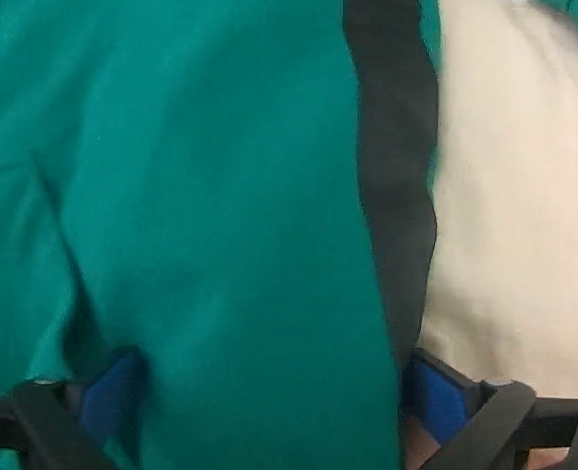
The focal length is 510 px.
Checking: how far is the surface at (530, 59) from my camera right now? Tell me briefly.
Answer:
Depth: 0.170 metres.
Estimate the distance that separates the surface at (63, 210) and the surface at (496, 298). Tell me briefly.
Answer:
approx 0.154 metres
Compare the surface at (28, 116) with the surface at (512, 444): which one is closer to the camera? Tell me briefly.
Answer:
The surface at (512, 444).
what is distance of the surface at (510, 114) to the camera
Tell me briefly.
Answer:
Estimated at 0.165 metres.
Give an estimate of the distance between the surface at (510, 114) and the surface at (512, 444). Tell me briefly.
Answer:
Estimated: 0.126 metres.
